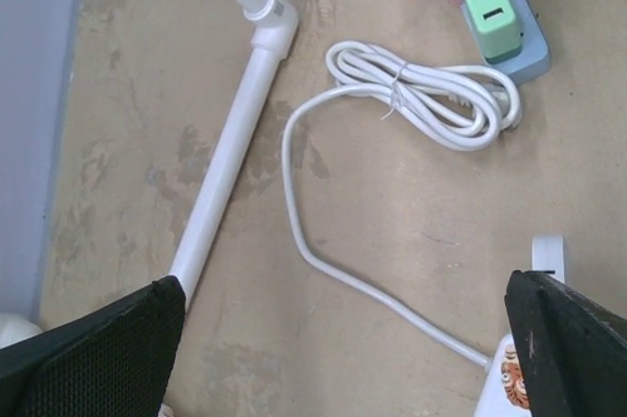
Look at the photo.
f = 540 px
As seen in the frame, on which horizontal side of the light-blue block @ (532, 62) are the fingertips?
left
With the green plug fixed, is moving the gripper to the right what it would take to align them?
Yes.
